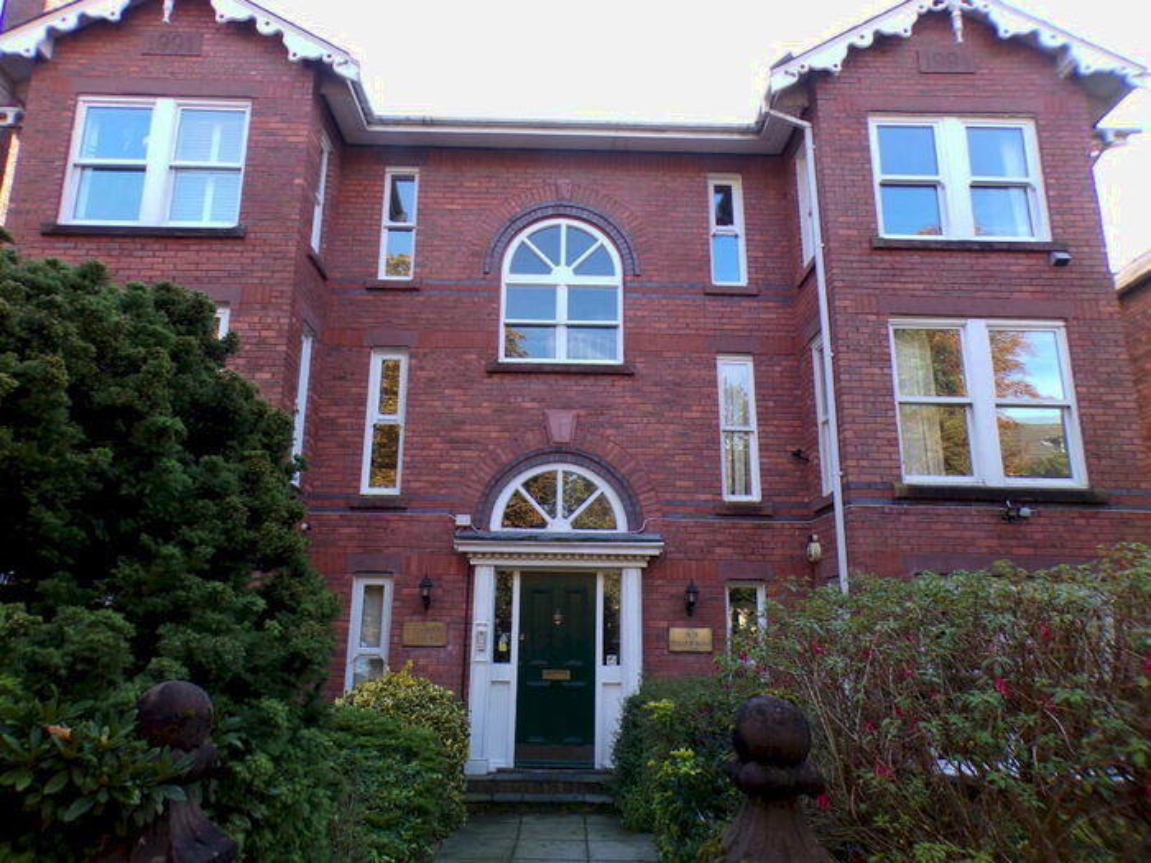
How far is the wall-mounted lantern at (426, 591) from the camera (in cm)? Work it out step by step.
Edges: (426, 576), (426, 610)
Actual size ≈ 38.7 cm
Apparent size = 610 - 576 = 34 px
Focal length ≈ 800 px
Depth = focal length · actual size / apparent size = 800 · 38.7 / 34 = 910.6 cm
